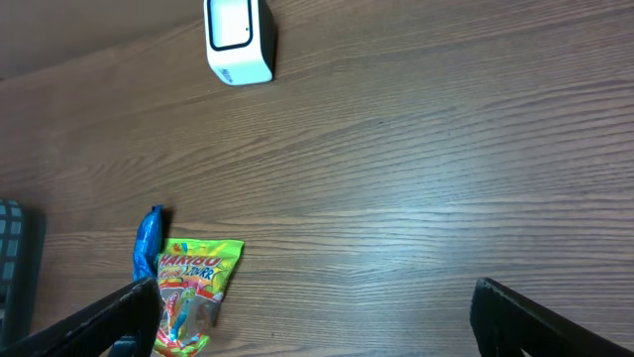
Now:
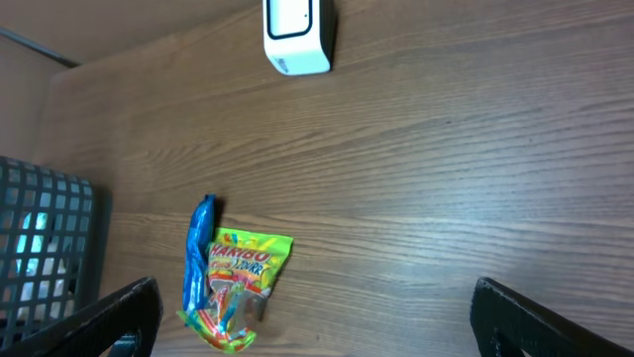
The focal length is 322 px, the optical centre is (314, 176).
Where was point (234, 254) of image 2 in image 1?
[183, 262]
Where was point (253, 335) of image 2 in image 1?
[206, 339]
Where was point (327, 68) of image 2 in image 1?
[269, 78]
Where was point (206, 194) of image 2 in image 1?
[153, 206]
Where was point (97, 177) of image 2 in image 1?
[27, 197]
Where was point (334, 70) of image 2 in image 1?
[276, 80]
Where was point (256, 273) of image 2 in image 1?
[206, 277]
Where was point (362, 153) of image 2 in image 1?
[305, 154]
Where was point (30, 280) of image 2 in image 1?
out of view
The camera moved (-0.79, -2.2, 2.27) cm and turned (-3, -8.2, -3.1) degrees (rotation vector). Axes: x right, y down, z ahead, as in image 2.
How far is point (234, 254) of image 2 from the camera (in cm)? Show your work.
Same point in image 1: (183, 262)
Lens distortion: small
Corrected for the turn = (183, 262) rotated by (3, 8.2, 3.1) degrees = (232, 235)
Parallax in y = 235 − 254 = -19 px
Pixels from centre = 235 − 176 = 59 px
Depth = (focal length × move down − pixels from centre × move ahead) / parallax = (322 × (-2.2) − 59 × 2.27) / (-19) = (-708.4 − 133.93) / (-19) = -842.33 / (-19) = 44.3 cm
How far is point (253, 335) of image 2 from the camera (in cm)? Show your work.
Same point in image 1: (206, 339)
Lens distortion: small
Corrected for the turn = (206, 339) rotated by (3, 8.2, 3.1) degrees = (250, 308)
Parallax in y = 308 − 335 = -27 px
Pixels from centre = 308 − 176 = 132 px
Depth = (focal length × move down − pixels from centre × move ahead) / parallax = (322 × (-2.2) − 132 × 2.27) / (-27) = (-708.4 − 299.64) / (-27) = -1008.04 / (-27) = 37.3 cm
